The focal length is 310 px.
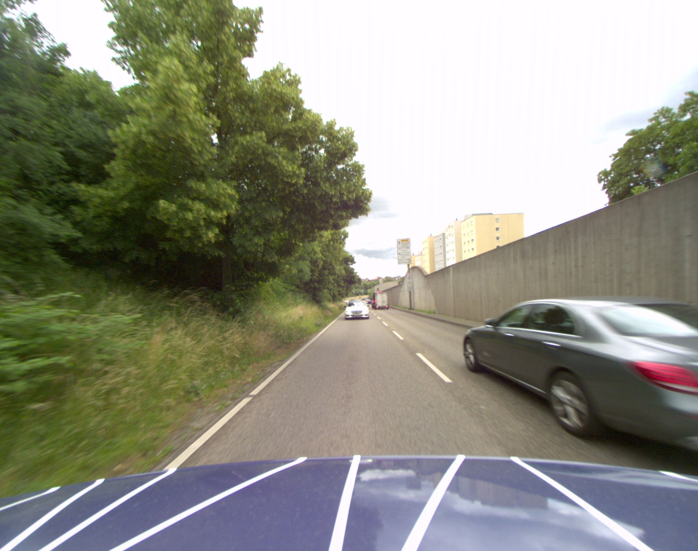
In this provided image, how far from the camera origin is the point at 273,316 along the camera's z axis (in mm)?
14877

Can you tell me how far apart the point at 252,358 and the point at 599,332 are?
7499mm

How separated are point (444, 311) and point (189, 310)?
1658cm

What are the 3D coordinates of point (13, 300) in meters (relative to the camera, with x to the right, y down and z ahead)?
(-5.67, 0.44, 5.35)

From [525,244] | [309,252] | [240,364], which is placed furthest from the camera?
[309,252]

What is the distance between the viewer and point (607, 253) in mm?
6938

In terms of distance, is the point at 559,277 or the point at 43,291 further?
the point at 559,277

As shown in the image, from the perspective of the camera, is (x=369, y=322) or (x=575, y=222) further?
(x=369, y=322)

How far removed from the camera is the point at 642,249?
6.05 m

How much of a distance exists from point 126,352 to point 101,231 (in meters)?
4.38

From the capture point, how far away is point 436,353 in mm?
8697

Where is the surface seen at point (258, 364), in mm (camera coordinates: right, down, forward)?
(-2318, 2317, 7835)

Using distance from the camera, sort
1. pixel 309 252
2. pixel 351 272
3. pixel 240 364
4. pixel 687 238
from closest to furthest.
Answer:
1. pixel 687 238
2. pixel 240 364
3. pixel 309 252
4. pixel 351 272

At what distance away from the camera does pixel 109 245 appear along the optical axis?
799cm

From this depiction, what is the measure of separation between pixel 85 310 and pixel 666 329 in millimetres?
8699

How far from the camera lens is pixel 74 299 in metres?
6.49

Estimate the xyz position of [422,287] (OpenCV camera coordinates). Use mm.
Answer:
(6959, 1246, 28800)

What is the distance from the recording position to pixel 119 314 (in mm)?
6171

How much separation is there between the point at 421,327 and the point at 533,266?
7.27 meters

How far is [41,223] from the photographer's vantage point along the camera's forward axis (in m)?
5.55

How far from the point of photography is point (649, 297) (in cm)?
585

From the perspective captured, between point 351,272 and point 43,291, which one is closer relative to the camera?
point 43,291

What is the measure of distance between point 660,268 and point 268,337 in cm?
976
